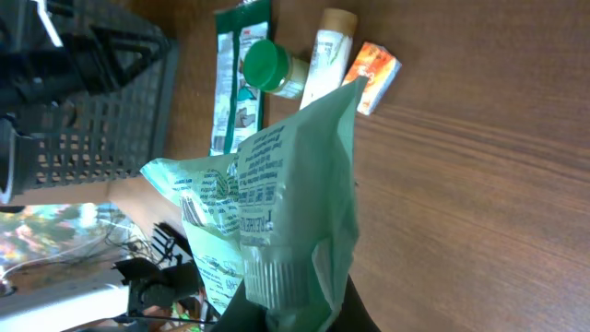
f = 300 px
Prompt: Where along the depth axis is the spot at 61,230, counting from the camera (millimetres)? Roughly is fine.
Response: 2237 millimetres

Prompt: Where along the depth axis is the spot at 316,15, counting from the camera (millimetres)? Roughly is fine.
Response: 454 millimetres

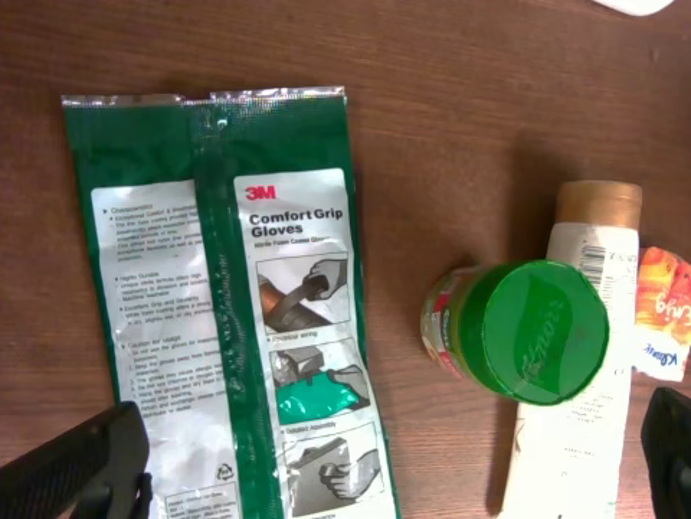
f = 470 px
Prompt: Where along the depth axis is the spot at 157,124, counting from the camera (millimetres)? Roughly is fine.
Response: 249 millimetres

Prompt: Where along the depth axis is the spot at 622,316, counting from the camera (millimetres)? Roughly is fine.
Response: 256 millimetres

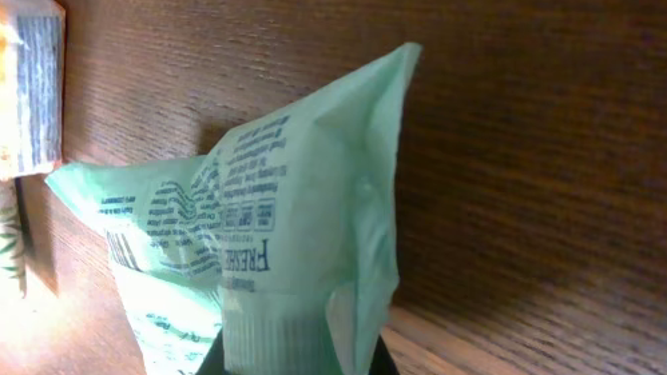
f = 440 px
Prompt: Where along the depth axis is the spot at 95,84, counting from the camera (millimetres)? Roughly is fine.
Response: 154 millimetres

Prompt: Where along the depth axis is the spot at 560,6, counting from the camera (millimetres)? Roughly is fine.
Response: 71 millimetres

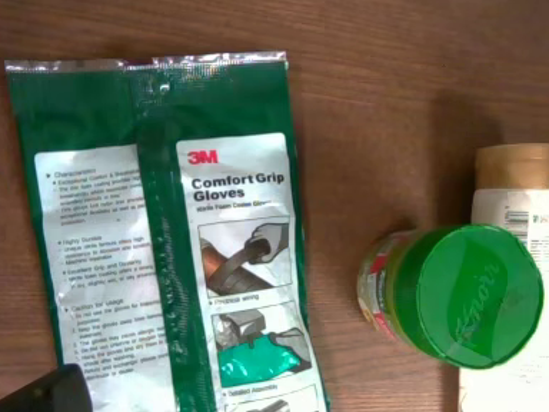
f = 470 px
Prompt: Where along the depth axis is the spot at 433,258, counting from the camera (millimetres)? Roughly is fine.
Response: 196 millimetres

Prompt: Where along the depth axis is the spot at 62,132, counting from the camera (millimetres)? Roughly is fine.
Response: 250 millimetres

